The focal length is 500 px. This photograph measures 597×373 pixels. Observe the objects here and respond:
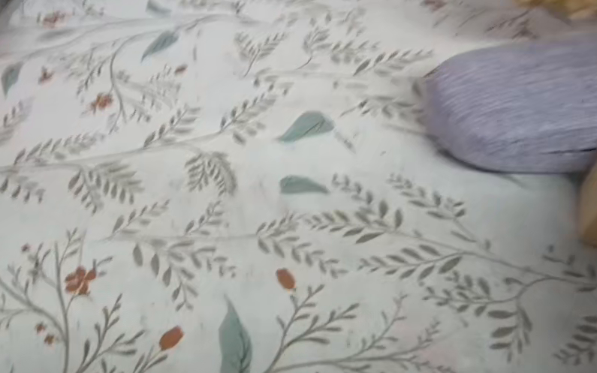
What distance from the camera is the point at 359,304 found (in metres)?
0.194

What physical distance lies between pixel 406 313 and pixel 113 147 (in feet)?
0.515

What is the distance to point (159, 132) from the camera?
255 mm

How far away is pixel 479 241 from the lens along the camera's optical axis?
0.705ft

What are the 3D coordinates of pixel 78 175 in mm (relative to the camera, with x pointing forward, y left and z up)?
(234, 109, 5)

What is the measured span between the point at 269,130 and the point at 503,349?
0.135m

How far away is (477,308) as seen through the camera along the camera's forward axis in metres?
0.196

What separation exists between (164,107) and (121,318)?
0.119 m

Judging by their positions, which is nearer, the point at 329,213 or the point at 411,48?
the point at 329,213

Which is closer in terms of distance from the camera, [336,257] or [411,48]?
[336,257]

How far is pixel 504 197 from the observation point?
0.752ft

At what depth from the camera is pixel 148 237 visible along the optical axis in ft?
0.693

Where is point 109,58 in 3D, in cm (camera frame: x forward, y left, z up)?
(29.8, 11.9, 7.5)

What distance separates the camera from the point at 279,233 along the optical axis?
21.3cm

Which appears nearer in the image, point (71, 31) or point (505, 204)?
point (505, 204)

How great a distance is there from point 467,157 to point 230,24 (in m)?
0.173

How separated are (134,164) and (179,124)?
0.033 metres

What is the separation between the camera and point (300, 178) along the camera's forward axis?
234mm

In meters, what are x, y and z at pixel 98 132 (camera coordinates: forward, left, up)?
(0.255, 0.108, 0.027)

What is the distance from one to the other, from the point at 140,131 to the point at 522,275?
0.602ft

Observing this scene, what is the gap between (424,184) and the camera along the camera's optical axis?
23.3 centimetres
